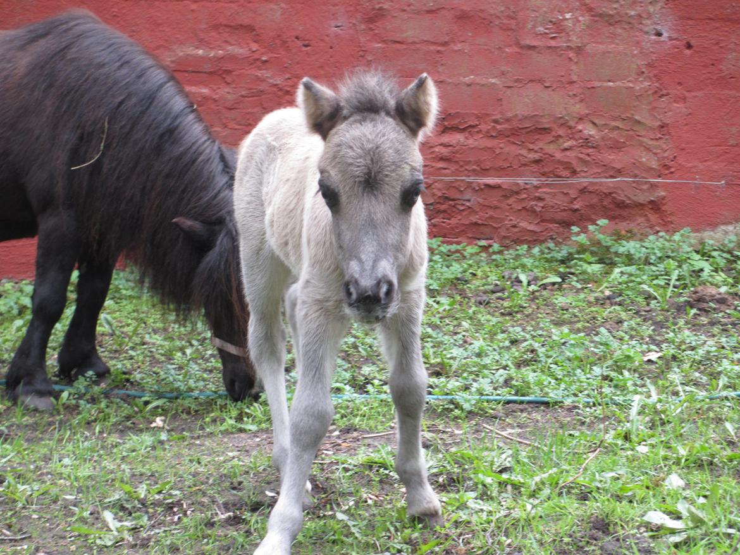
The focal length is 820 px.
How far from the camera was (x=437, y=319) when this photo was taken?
6234 millimetres

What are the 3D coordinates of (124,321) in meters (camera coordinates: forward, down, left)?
(6.96, 0.37, 2.08)

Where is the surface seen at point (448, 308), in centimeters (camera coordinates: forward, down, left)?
(640, 24, -61)

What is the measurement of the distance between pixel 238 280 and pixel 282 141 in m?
1.21

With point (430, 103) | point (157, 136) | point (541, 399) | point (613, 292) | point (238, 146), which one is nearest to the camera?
point (430, 103)

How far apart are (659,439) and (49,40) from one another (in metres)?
4.80

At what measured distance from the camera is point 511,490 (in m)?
3.67

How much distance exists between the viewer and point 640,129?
7.58 meters

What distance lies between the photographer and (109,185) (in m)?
5.54

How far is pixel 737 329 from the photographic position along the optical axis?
5742 millimetres

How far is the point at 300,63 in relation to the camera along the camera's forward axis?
7645 mm

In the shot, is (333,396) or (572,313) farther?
(572,313)

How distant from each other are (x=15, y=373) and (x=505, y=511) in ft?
12.1

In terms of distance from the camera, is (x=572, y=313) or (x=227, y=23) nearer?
(x=572, y=313)

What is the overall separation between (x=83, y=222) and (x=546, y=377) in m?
3.23

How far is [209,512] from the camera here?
3.81 meters

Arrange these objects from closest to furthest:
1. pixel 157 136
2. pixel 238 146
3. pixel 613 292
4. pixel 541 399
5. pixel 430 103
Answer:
pixel 430 103, pixel 541 399, pixel 157 136, pixel 613 292, pixel 238 146

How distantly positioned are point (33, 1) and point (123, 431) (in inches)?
177

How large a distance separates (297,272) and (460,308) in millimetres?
2866

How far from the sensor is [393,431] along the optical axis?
4562 mm

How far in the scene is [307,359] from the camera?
3.34 metres

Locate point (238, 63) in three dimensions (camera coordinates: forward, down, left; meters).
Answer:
(7.67, -2.00, 1.22)
